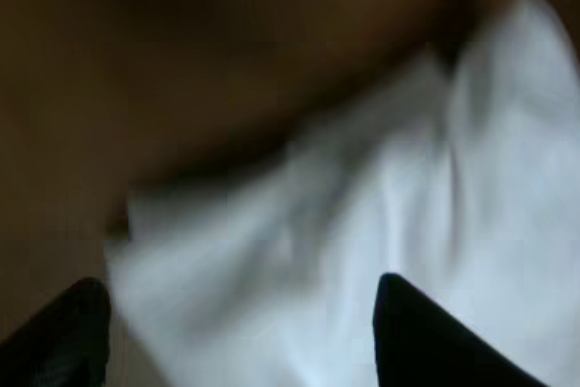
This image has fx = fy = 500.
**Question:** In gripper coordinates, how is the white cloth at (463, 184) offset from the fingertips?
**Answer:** Move the gripper 11.0 cm to the right, 5.8 cm down and 12.9 cm forward.

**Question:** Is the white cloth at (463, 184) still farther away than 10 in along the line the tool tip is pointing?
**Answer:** No.

